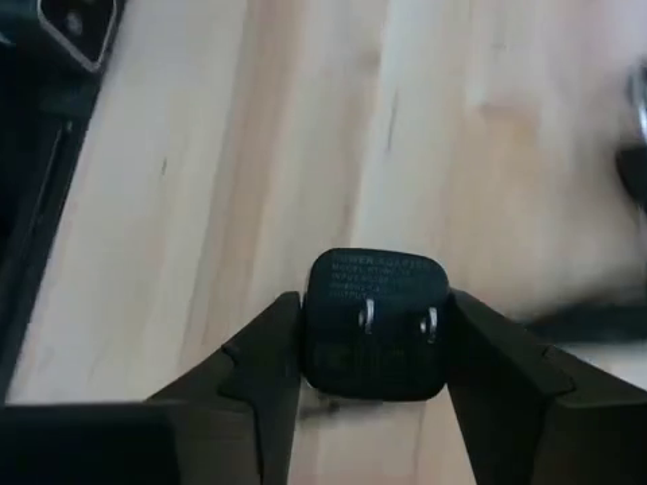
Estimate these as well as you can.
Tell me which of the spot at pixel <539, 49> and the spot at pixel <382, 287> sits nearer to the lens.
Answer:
The spot at pixel <382, 287>.
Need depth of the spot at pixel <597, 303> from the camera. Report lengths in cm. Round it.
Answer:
About 21 cm.
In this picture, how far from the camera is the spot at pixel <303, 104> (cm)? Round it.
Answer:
About 23 cm.
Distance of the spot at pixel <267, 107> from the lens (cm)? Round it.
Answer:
About 23 cm.
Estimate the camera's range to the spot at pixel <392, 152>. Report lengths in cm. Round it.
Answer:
About 22 cm.
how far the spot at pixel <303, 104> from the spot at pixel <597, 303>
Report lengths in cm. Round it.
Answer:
About 17 cm.
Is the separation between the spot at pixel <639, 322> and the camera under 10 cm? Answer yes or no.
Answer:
No.
